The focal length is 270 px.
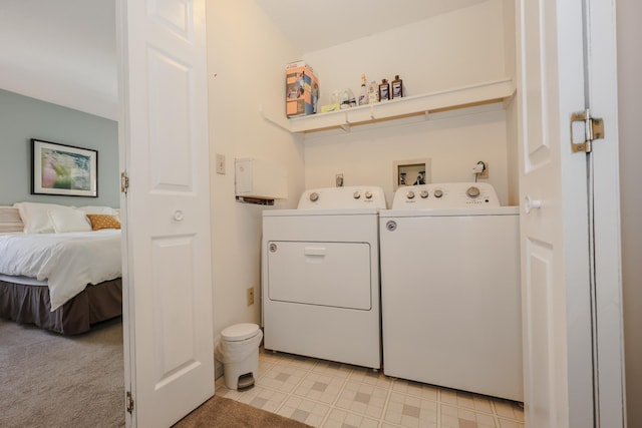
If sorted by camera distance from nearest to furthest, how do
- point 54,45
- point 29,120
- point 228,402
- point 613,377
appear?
point 613,377, point 228,402, point 54,45, point 29,120

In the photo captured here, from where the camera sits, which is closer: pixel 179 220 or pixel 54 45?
pixel 179 220

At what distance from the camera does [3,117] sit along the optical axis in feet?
11.1

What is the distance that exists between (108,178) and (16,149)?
1076mm

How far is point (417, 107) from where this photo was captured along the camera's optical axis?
1.85m

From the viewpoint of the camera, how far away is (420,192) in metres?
1.77

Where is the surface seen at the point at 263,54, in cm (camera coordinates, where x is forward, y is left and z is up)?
(194, 41, 113)

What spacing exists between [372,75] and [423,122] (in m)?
0.58

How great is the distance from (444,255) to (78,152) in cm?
515

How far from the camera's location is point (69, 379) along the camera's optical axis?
1507mm

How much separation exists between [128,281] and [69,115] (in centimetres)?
460

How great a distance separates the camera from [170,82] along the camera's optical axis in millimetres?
1164

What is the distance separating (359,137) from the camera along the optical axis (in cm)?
224

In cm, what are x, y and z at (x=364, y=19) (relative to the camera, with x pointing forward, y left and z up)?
(203, -32, 144)

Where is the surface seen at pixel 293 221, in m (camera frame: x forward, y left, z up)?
(1.63, 0.16, -0.04)

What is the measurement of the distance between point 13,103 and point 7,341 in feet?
10.6

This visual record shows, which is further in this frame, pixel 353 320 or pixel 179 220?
pixel 353 320

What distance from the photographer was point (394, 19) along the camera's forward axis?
2.04 metres

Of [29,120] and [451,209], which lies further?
[29,120]

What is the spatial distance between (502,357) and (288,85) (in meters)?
2.18

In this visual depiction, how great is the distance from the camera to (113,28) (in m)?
2.47

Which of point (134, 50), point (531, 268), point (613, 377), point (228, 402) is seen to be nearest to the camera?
point (613, 377)

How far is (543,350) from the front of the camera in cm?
73
